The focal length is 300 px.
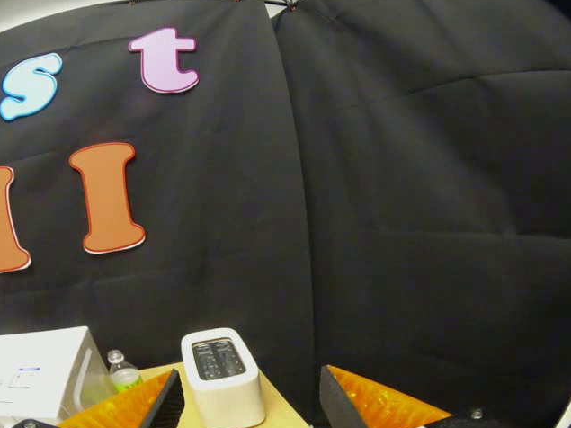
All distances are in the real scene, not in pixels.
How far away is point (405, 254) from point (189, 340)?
54.9 cm

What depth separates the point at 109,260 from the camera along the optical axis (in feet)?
2.03

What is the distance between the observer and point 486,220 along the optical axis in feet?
1.64

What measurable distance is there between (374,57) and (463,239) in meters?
0.57

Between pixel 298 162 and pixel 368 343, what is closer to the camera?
pixel 368 343

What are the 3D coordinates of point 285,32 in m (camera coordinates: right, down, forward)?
(0.032, -0.793, 0.895)

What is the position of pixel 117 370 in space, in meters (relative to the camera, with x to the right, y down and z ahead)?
(-0.298, 0.318, 0.377)

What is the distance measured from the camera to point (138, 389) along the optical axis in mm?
98

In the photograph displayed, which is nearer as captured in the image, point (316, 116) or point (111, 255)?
point (111, 255)

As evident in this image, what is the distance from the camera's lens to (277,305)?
862 mm

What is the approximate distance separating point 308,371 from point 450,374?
1.907ft

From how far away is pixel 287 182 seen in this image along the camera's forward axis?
2.846ft

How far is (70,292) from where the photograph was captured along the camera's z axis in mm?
557

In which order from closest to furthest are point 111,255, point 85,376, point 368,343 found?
point 85,376
point 111,255
point 368,343

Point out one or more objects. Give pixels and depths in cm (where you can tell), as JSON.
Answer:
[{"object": "microwave oven", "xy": [13, 378]}, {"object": "cream toaster", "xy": [222, 378], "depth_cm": 37.8}]

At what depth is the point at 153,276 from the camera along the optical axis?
680 mm

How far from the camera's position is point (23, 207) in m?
0.49

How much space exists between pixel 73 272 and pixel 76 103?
513 mm
